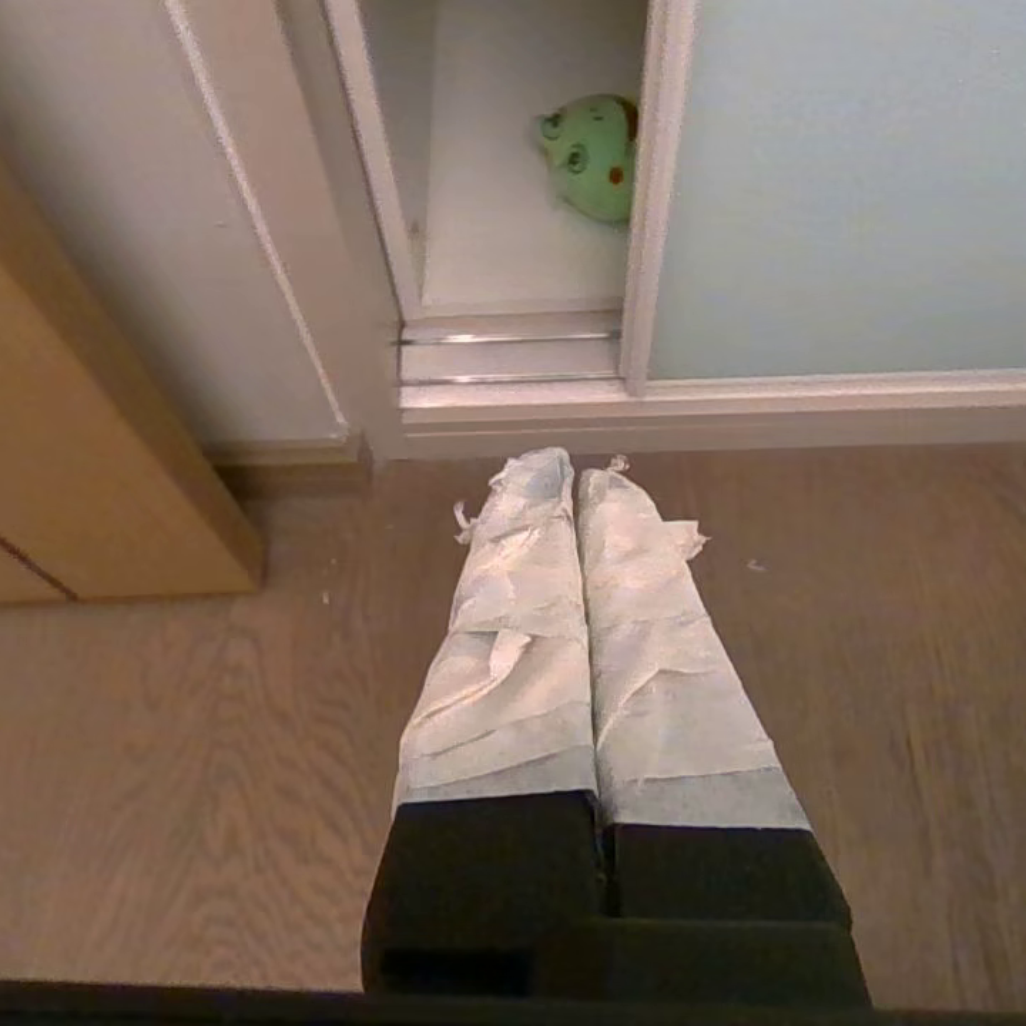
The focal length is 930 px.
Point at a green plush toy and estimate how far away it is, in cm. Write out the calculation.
Pixel: (593, 154)
Edge pixels: (581, 216), (589, 94)
Apparent span = sqrt((589 - 581)**2 + (216 - 94)**2) = 122 px
True span ~ 10.4 cm
Depth = focal length * true span / apparent span = 930 * 10.4 / 122 = 79.3 cm
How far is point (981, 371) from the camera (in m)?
0.768
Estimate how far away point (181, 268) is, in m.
0.592
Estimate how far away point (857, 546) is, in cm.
78.4
